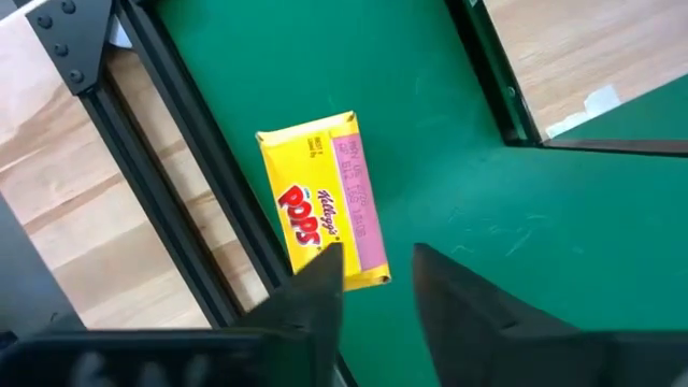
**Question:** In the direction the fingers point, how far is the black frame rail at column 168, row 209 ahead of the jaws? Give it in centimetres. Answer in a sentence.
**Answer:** Along the gripper's pointing direction, the black frame rail at column 168, row 209 lies ahead of the fingertips by 14.5 centimetres.

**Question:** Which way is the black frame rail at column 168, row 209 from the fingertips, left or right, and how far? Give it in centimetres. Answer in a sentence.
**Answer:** The left/right gap between the gripper fingers and the black frame rail at column 168, row 209 measures 14.5 centimetres to the left.

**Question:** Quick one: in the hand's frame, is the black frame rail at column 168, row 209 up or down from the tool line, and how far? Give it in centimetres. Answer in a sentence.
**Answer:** For the arm to point straight at the black frame rail at column 168, row 209, its up/down shift in the end effector's frame is 4.2 centimetres down.

